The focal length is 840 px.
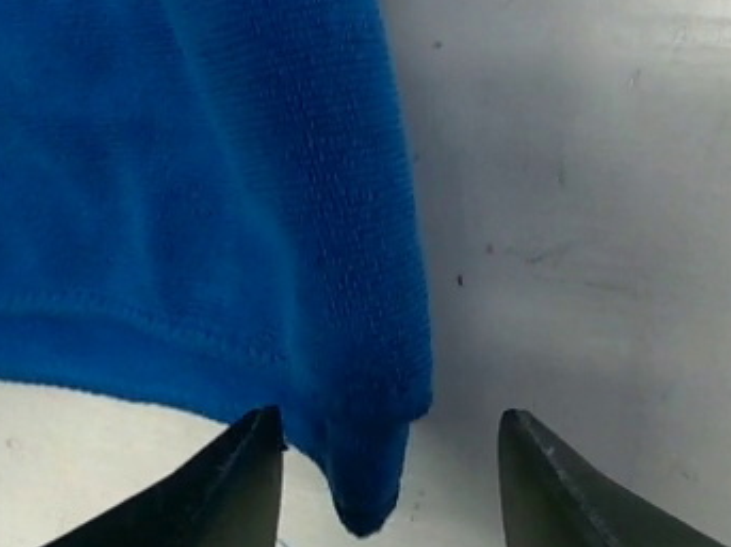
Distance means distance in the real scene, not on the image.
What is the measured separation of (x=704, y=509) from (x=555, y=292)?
48 millimetres

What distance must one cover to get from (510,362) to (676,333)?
1.20 inches

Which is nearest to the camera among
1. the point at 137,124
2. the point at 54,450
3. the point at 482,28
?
the point at 482,28

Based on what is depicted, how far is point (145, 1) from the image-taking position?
0.160 meters

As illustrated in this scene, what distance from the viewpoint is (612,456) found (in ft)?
0.496

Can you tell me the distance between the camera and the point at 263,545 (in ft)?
0.423

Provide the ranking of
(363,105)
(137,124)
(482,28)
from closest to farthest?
(363,105) → (482,28) → (137,124)

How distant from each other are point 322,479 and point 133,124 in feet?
0.270

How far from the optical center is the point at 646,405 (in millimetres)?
147

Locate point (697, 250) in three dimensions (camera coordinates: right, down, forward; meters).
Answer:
(0.056, -0.004, 0.139)

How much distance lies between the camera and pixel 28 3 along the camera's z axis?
0.172m

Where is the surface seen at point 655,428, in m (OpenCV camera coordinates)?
(0.052, 0.028, 0.147)

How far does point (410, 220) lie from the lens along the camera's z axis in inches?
5.22

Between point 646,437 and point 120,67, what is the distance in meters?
0.122

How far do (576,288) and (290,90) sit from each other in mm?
62

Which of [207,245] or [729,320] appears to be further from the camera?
[207,245]

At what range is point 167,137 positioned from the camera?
16.5 cm

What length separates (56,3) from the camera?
0.557 feet

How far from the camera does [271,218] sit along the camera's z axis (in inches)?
5.20

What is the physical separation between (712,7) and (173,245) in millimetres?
106

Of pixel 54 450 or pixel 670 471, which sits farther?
pixel 54 450

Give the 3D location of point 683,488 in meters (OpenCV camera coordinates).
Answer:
(0.057, 0.039, 0.147)

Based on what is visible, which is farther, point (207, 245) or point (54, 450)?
point (54, 450)
